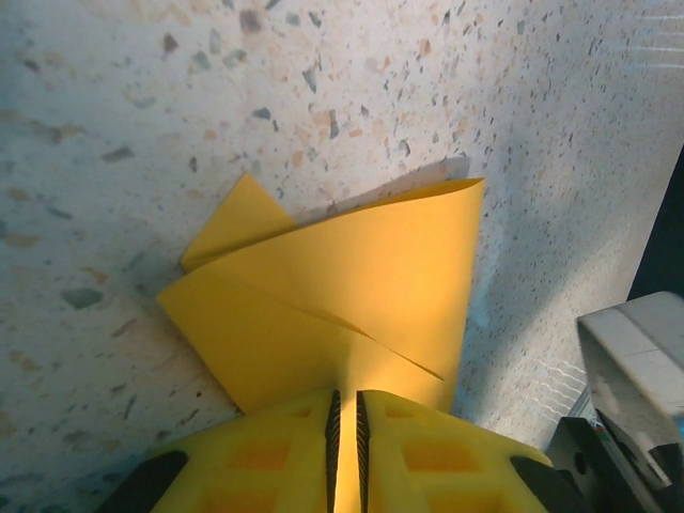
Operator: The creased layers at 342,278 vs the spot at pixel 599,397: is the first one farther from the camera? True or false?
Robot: false
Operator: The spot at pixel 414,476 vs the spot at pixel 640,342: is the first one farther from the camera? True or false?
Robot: false
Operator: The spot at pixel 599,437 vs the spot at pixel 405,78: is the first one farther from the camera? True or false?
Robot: true
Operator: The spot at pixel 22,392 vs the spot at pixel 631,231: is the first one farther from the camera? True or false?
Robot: false
